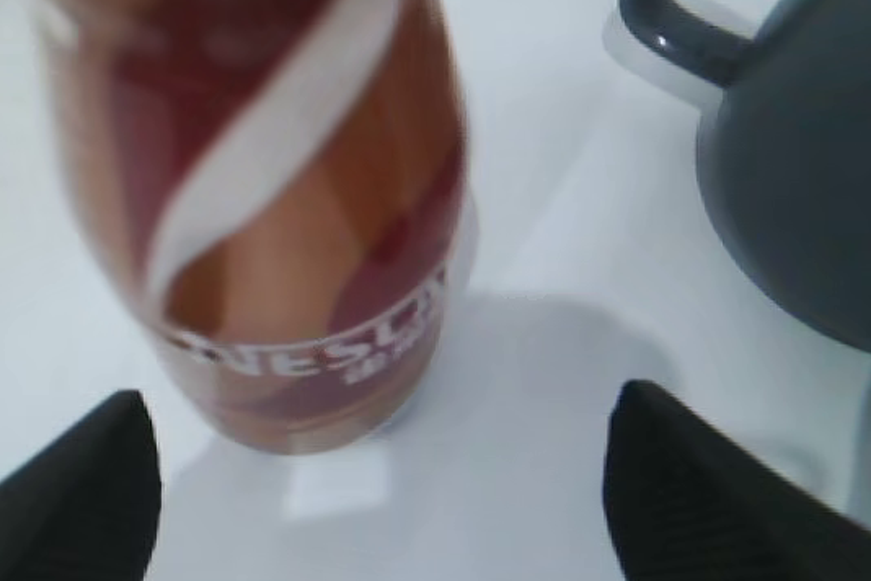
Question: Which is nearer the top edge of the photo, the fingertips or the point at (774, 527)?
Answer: The fingertips are nearer the top of the photo than the point at (774, 527).

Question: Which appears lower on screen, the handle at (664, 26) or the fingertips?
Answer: In the image, the fingertips appear lower than the handle at (664, 26).

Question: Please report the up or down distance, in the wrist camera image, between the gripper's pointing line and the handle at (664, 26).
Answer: Aligning the fingers with the handle at (664, 26), as seen in the wrist camera, takes a vertical move of 1.7 inches up.

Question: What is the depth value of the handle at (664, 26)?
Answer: The depth of the handle at (664, 26) is 9.1 inches.

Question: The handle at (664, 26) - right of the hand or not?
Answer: Yes

